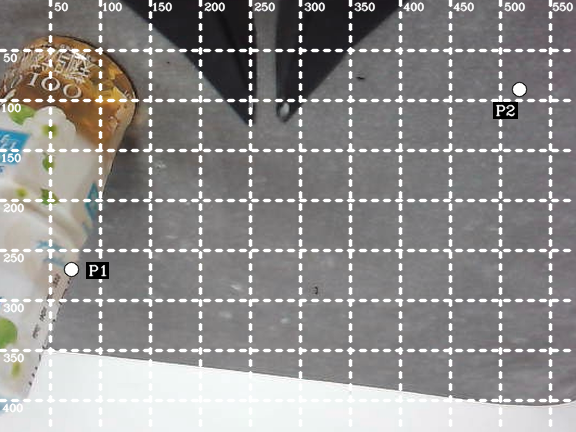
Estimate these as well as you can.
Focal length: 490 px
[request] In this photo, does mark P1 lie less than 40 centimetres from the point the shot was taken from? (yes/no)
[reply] yes
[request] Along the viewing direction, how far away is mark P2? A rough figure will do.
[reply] 26 centimetres
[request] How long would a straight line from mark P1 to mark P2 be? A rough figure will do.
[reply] 24 centimetres
